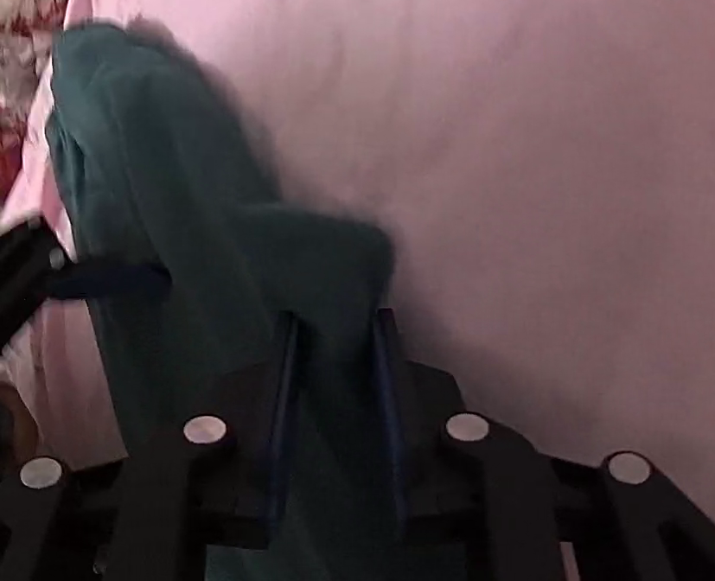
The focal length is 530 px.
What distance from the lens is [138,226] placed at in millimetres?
195

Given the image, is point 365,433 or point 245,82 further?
point 245,82

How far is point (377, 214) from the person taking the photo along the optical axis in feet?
0.472

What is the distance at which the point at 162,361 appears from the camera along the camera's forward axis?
194 millimetres

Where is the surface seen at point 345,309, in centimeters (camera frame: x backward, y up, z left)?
(-12.9, -0.5, 0.3)

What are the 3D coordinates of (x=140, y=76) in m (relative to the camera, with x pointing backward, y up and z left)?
(-0.192, 0.085, 0.089)

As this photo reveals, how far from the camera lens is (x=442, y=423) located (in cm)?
8.9

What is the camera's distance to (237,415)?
91 millimetres

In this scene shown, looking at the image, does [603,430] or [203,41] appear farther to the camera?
[203,41]

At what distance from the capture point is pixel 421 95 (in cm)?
13.2

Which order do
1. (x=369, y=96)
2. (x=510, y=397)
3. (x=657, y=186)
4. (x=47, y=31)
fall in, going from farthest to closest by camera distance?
(x=47, y=31), (x=369, y=96), (x=510, y=397), (x=657, y=186)

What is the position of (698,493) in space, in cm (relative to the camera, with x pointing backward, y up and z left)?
(-8.7, -4.5, -6.9)

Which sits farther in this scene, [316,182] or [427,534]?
[316,182]

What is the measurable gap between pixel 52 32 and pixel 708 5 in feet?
1.541

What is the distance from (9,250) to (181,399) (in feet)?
0.325

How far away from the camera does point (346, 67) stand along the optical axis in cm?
15.1

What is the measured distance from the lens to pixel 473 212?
0.123m

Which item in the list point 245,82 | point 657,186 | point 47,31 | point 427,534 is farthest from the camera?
point 47,31

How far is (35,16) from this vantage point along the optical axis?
343 millimetres

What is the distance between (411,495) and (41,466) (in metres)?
0.056

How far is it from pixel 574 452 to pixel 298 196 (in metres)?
0.111

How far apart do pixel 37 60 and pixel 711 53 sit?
0.483 meters

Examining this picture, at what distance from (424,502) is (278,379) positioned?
0.129ft
